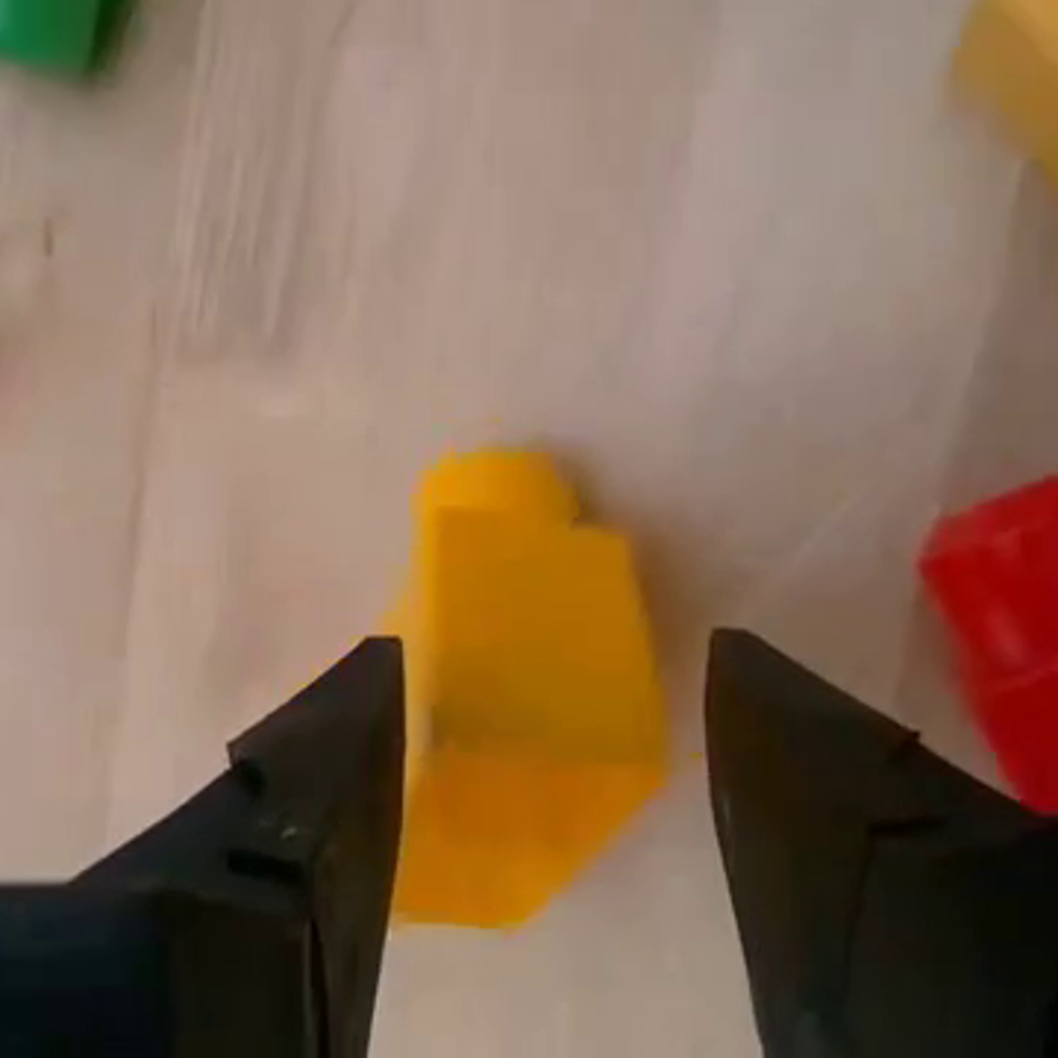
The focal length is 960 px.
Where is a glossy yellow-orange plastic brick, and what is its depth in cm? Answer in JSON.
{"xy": [536, 695], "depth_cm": 11.6}
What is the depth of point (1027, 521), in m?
0.120
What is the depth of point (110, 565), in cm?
19.5
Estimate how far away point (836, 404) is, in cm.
14.4
